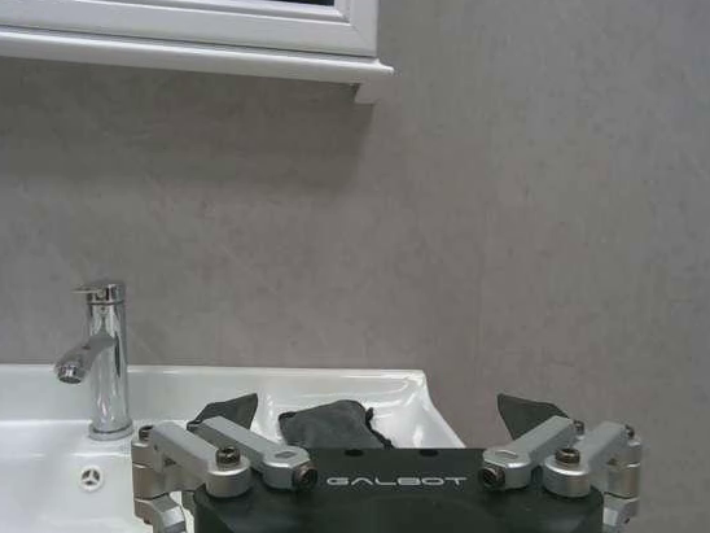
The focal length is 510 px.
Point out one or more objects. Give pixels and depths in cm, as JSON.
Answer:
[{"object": "towel", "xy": [328, 424], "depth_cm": 57.2}]

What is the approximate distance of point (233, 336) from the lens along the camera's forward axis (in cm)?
68.3

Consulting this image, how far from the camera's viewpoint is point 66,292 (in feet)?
2.15

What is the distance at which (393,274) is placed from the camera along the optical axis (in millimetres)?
705

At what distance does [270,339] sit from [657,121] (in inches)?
25.12

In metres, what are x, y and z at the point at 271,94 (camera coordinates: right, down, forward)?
(-0.109, -0.224, 0.669)

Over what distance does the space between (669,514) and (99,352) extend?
2.854 feet

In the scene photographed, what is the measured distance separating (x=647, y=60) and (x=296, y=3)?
19.95 inches

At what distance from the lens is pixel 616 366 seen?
75.8 cm

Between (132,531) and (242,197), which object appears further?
(242,197)

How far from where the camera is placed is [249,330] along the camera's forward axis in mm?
685

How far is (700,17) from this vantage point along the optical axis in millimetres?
738

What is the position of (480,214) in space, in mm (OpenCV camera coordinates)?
(175, -72, 715)

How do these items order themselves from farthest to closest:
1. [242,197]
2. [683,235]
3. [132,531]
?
1. [683,235]
2. [242,197]
3. [132,531]

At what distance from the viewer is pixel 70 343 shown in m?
0.66

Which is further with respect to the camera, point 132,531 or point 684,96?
point 684,96

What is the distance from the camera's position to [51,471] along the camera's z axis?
21.49 inches

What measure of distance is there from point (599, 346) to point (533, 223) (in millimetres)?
214
